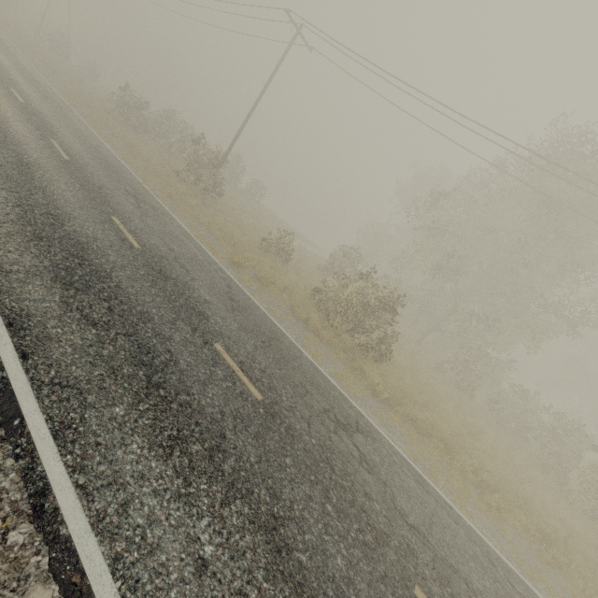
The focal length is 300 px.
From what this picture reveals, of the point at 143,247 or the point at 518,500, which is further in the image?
the point at 518,500

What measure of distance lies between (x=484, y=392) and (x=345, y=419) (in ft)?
68.8

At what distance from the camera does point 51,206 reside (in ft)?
25.9

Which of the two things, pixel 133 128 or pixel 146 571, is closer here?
pixel 146 571

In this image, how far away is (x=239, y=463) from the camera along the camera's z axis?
4.89 meters

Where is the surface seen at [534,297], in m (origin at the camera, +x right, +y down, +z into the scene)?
(13.82, -0.08, 17.52)

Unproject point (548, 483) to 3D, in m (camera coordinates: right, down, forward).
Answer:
(11.92, 8.83, 14.31)

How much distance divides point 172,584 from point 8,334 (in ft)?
13.5

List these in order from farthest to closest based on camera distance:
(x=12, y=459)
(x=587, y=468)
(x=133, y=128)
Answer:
(x=133, y=128) > (x=587, y=468) > (x=12, y=459)

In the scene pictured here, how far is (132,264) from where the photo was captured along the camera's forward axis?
7859mm

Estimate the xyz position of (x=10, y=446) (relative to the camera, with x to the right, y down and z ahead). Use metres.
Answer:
(-3.38, 1.73, 3.51)

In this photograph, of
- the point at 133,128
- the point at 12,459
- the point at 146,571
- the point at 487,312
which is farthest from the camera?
the point at 133,128

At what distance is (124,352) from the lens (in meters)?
5.39

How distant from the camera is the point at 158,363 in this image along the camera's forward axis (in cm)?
564

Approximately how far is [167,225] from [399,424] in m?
11.4

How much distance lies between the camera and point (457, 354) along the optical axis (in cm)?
1962

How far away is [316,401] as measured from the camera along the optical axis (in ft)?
25.8

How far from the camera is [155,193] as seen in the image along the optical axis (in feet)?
49.8

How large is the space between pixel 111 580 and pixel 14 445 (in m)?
1.91

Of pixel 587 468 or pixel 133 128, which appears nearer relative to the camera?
pixel 587 468
